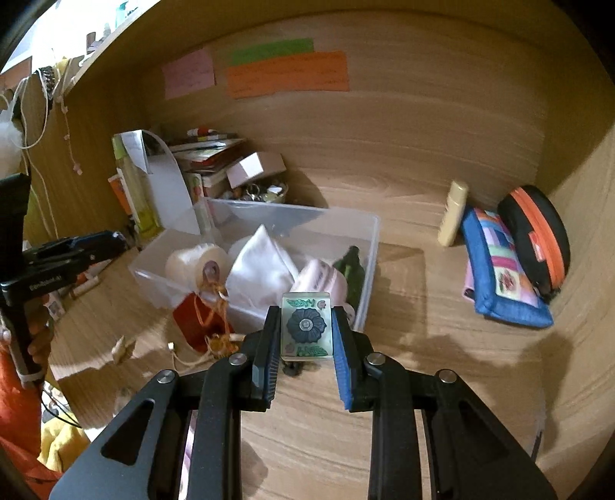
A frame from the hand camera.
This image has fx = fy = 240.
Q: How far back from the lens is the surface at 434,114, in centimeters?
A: 24.9 centimeters
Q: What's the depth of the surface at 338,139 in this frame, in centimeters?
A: 33.2 centimeters
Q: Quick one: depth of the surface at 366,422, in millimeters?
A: 162 millimeters
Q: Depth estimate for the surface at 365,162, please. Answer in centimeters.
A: 34.0 centimeters
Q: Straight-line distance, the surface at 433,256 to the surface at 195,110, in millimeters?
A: 499 millimeters
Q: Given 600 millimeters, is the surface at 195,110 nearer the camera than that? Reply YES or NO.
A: YES
